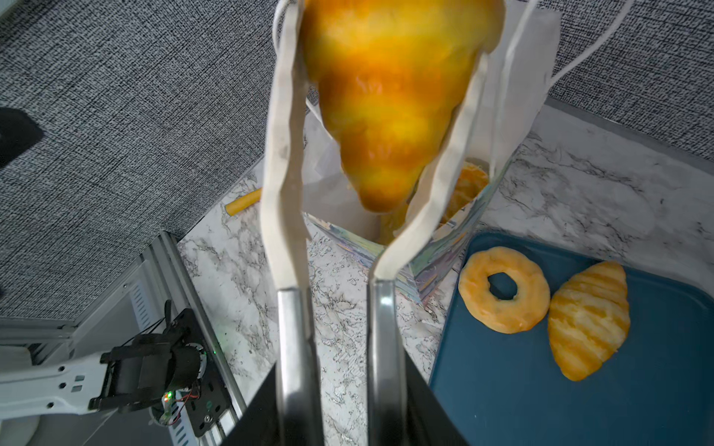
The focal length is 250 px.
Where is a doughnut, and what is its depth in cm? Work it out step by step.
Location: (507, 316)
Opposite edges: (482, 322), (527, 258)
Size in pixels = sqrt((527 - 482)^2 + (322 - 258)^2) = 78 px
Actual size ≈ 10.1 cm
Distance from the camera = focal length * actual size / size in pixels = 250 * 10.1 / 78 = 32.4 cm
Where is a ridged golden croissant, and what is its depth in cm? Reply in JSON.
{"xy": [588, 316], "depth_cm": 27.9}
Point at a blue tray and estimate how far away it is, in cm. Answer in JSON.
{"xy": [509, 400], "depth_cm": 30.7}
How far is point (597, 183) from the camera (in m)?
0.371
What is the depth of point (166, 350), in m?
0.374
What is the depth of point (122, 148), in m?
0.477
